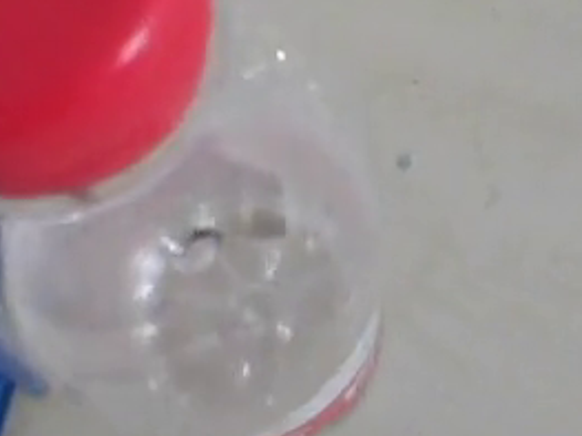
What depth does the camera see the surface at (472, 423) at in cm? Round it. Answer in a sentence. The photo places the surface at (472, 423) at a depth of 29 cm.
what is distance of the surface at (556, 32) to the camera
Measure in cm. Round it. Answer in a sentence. The surface at (556, 32) is at a depth of 32 cm.
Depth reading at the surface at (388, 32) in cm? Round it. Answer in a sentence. From the viewpoint of this photo, the surface at (388, 32) is 32 cm away.
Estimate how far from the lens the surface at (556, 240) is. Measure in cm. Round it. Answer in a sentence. Relative to the camera, the surface at (556, 240) sits at a depth of 30 cm.
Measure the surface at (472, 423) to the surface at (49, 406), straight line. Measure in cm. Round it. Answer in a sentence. The distance of the surface at (472, 423) from the surface at (49, 406) is about 11 cm.
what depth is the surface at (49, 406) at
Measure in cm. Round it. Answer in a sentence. The depth of the surface at (49, 406) is 30 cm.
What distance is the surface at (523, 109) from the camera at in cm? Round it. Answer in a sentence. The depth of the surface at (523, 109) is 31 cm.
